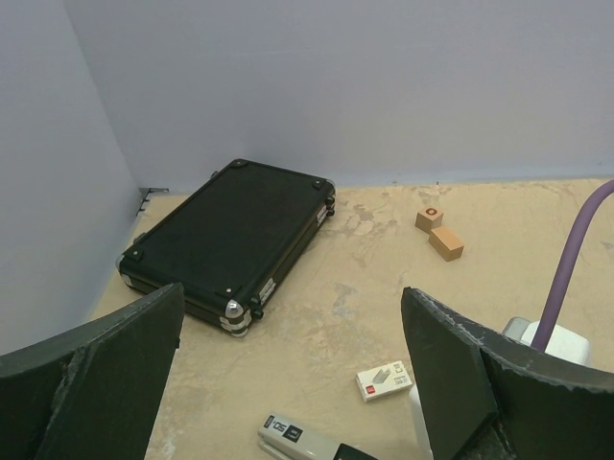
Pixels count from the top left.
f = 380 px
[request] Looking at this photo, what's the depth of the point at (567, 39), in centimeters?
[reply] About 57.2 centimeters.
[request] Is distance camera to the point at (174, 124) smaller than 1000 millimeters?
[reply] yes
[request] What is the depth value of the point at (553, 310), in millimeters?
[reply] 193 millimeters, roughly.
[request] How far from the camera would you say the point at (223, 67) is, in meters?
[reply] Roughly 0.602 meters.
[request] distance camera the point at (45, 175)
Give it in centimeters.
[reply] It's about 49.5 centimeters away.
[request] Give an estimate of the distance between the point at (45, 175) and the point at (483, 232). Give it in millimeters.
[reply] Around 646 millimeters.
